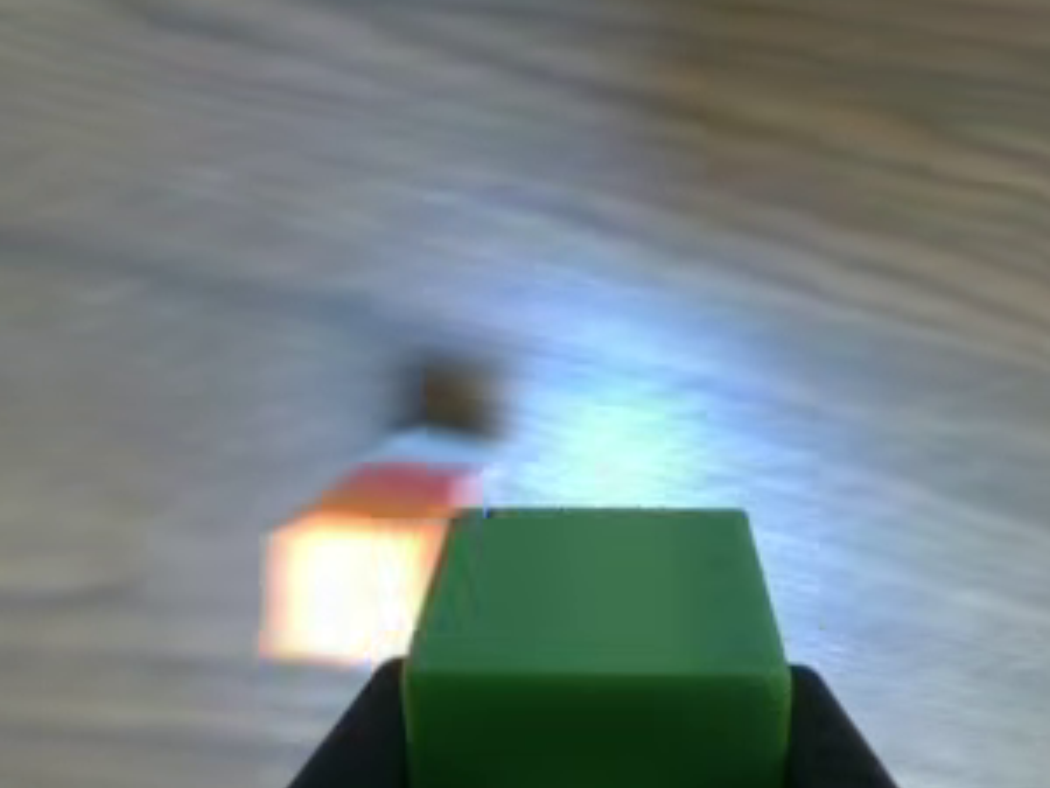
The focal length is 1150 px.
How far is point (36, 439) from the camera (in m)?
0.305
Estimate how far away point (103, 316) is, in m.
0.298
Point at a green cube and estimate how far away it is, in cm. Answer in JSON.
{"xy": [600, 674], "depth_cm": 8.0}
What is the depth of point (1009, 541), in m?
0.284
